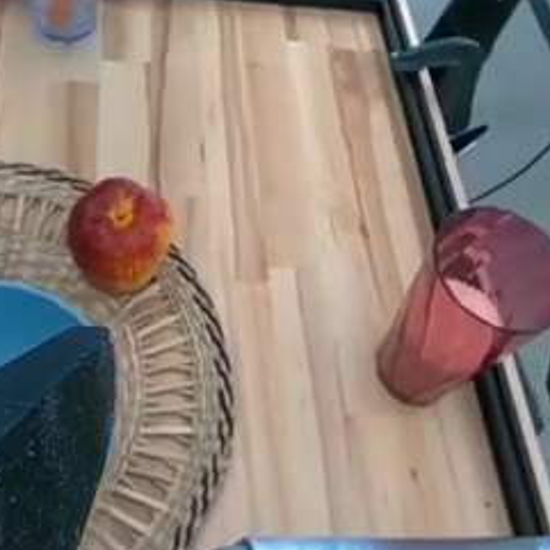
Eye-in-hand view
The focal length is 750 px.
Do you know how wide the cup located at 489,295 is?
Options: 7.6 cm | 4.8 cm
7.6 cm
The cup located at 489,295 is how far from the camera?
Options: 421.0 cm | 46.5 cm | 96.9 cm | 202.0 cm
46.5 cm
